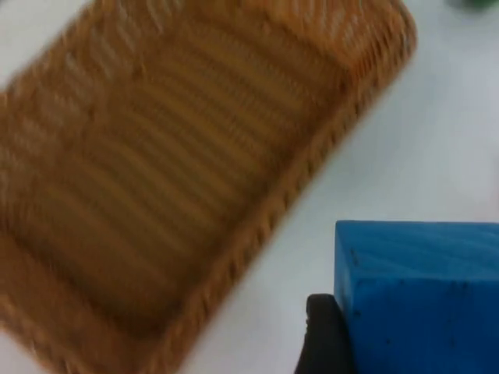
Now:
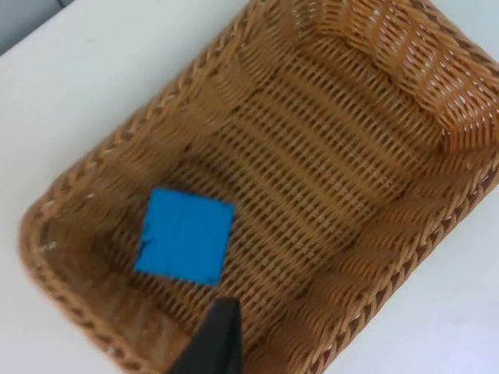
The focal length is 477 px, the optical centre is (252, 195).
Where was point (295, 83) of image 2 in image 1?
[195, 46]
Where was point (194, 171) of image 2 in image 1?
[101, 138]
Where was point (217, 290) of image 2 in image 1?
[131, 252]
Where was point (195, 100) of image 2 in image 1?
[83, 60]
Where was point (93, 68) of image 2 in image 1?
[7, 62]
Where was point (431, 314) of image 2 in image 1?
hidden
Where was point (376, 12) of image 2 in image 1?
out of view
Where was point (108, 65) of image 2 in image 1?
[21, 59]
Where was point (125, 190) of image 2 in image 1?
[28, 159]
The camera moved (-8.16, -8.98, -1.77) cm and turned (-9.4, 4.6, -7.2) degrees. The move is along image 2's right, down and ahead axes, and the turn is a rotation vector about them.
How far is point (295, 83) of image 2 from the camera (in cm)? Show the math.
Same point in image 1: (195, 46)
Lens distortion: small
Without the rotation = (195, 46) rotated by (9.4, -4.6, 7.2) degrees = (176, -57)
Shift in y = -57 - 83 = -140 px
Pixels from centre = -57 - 195 = -252 px
Depth = (focal length × move down - pixels from centre × move ahead) / shift = (477 × (-8.98) - (-252) × (-1.77)) / (-140) = (-4283.46 - 446.04) / (-140) = -4729.5 / (-140) = 33.8 cm
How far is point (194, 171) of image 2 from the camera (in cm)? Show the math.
Same point in image 1: (101, 138)
Lens distortion: small
Without the rotation = (101, 138) rotated by (9.4, -4.6, 7.2) degrees = (65, 31)
Shift in y = 31 - 171 = -140 px
Pixels from centre = 31 - 195 = -164 px
Depth = (focal length × move down - pixels from centre × move ahead) / shift = (477 × (-8.98) - (-164) × (-1.77)) / (-140) = (-4283.46 - 290.28) / (-140) = -4573.74 / (-140) = 32.7 cm
